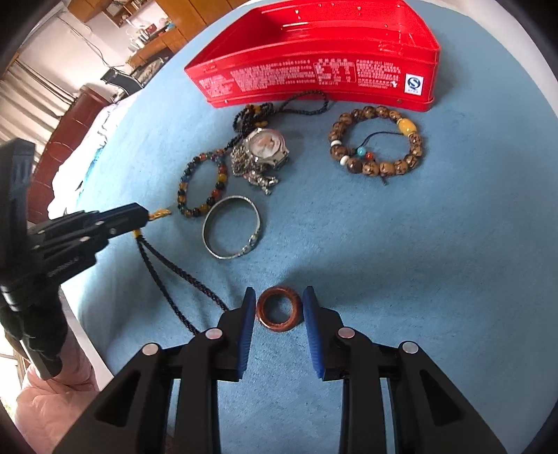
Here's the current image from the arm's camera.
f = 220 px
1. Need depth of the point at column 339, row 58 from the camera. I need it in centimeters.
11.9 cm
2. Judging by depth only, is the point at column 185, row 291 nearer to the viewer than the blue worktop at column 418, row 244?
no
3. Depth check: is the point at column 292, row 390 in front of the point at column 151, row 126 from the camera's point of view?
yes
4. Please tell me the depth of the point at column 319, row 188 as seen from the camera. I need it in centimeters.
14.8 cm
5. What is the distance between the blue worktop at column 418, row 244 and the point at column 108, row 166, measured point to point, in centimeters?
46.9 cm
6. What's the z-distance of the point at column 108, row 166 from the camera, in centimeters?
29.8 cm
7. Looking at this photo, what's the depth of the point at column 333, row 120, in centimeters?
16.2 cm
